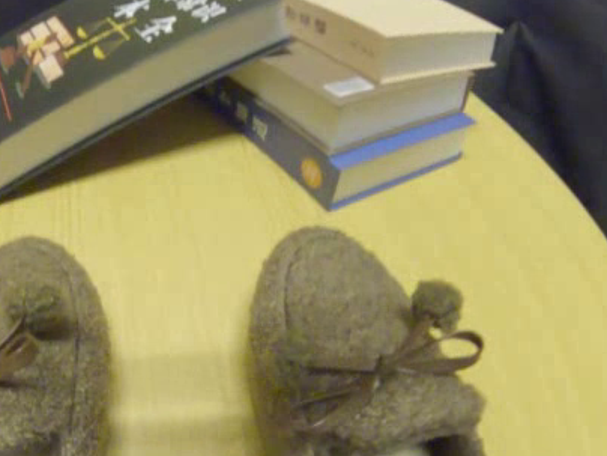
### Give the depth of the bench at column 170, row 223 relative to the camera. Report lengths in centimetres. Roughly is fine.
30 centimetres

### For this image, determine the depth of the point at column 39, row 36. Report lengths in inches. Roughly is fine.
13 inches

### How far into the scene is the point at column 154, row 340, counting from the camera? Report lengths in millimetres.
231 millimetres

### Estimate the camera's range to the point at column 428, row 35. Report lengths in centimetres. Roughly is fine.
31 centimetres

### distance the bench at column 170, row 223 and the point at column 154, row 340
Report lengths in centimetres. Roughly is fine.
10 centimetres

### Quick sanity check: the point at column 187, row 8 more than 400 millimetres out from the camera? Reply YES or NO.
NO

